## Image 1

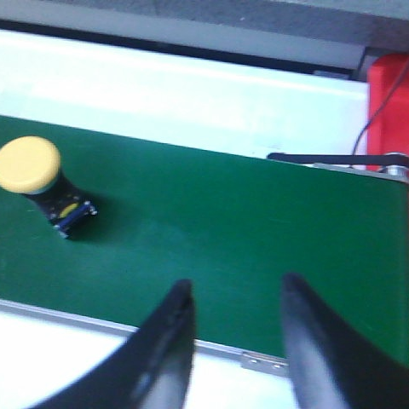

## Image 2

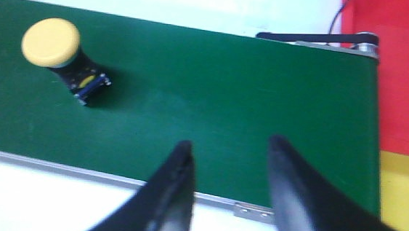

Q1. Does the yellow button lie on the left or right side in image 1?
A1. left

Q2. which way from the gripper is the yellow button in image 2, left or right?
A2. left

